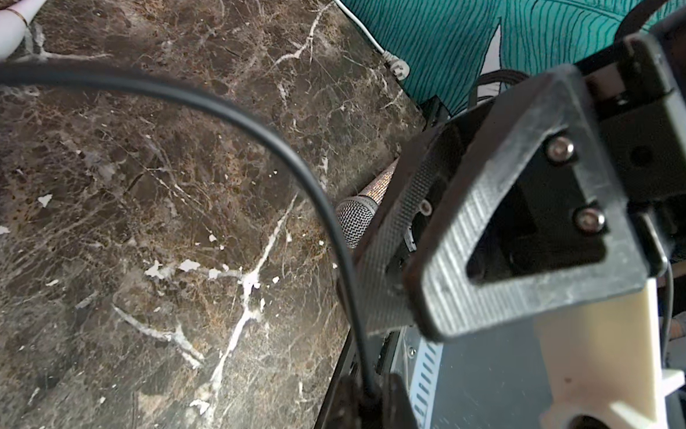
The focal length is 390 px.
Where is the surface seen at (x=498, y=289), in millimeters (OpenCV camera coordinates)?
(35, 15, 87)

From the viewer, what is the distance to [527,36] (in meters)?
0.58

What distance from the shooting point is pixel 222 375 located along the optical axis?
0.31 meters

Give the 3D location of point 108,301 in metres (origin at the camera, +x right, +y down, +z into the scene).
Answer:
(-0.152, 0.052, 0.278)

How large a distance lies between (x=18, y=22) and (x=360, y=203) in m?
0.29

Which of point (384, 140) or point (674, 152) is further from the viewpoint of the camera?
point (384, 140)

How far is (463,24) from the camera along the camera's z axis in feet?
2.00

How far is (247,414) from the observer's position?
31.5 cm

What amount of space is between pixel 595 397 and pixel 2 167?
0.33 meters

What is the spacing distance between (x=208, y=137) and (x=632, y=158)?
335 mm

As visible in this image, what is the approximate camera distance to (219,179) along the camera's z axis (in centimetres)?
35.9

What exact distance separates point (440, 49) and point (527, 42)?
0.14 meters

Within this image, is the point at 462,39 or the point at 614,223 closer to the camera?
the point at 614,223

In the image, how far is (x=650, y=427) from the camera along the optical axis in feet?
0.38

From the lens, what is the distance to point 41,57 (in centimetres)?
29.2

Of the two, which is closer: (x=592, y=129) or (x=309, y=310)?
(x=592, y=129)

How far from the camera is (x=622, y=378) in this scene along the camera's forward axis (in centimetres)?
12.2

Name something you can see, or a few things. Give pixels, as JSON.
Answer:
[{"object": "thin black cable", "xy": [7, 72]}]
